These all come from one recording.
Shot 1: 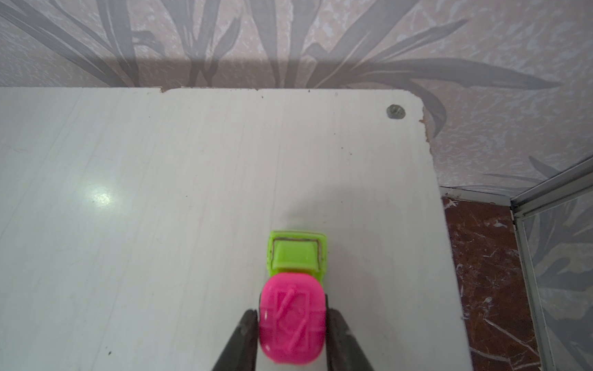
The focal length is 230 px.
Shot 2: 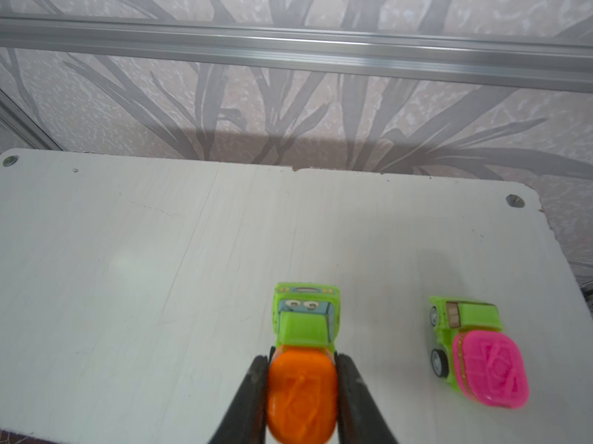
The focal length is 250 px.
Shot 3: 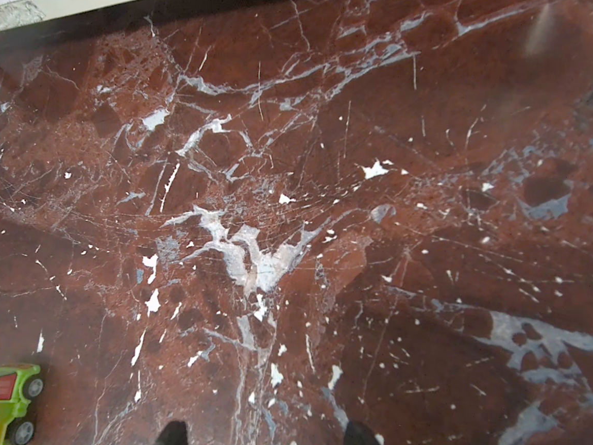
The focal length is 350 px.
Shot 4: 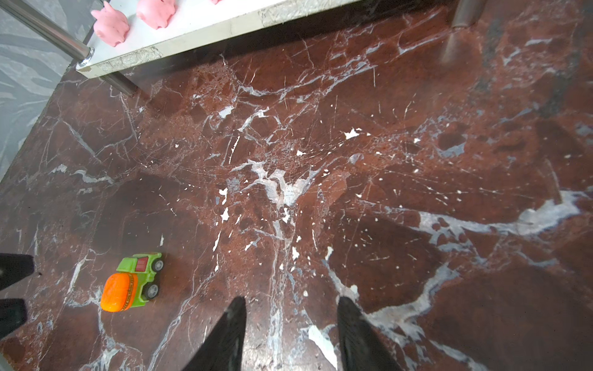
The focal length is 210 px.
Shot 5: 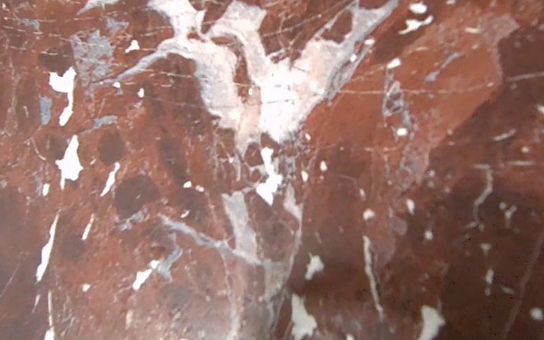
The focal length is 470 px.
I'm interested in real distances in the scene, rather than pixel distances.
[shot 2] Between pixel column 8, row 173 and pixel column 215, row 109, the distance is 0.255 m.
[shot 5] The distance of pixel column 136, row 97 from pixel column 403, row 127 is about 0.077 m.
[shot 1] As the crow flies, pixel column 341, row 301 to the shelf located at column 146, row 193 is 0.131 m.
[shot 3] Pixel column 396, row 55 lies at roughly 0.213 m from the camera.
